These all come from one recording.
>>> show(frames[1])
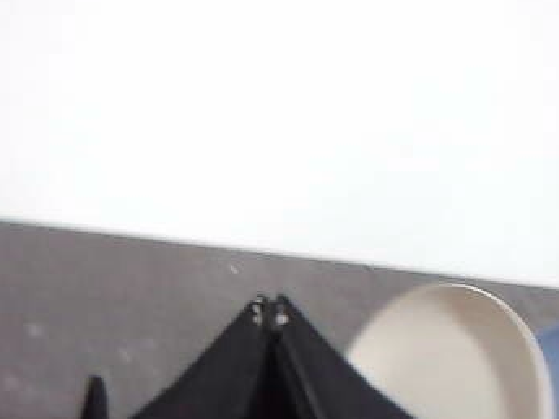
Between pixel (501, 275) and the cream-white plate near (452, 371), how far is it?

55.1 cm

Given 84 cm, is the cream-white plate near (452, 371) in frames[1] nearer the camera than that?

yes

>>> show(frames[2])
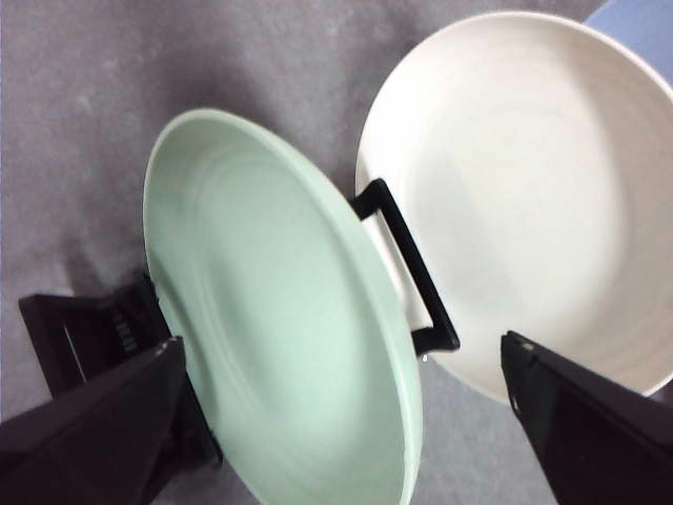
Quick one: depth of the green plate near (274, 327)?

24.6 cm

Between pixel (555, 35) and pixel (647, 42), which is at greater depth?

pixel (647, 42)

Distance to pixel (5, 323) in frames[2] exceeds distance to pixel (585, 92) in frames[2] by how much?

9.3 cm

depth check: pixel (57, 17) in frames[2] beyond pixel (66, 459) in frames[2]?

yes

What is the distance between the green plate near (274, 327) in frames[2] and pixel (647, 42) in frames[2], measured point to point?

28.4 cm

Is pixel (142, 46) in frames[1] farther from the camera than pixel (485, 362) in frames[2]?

yes

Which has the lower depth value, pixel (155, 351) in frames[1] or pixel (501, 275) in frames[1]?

pixel (155, 351) in frames[1]

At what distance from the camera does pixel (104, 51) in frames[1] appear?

74.6 cm

